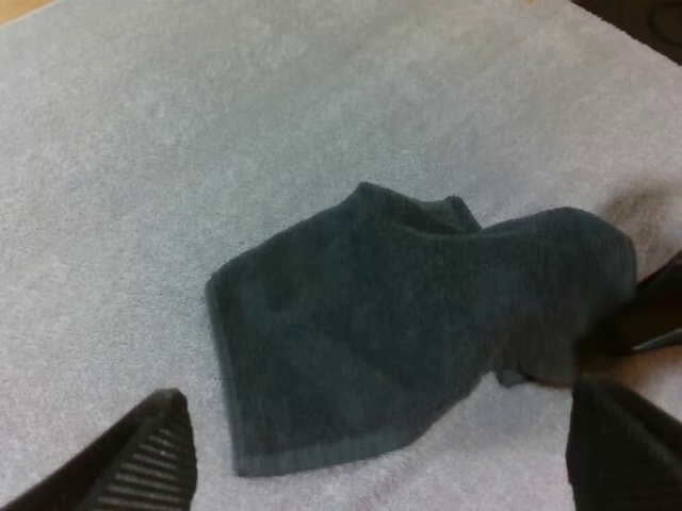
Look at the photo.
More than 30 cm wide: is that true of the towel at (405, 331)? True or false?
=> False
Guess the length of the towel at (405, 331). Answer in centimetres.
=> About 27 cm
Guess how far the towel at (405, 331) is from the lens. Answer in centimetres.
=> About 42 cm
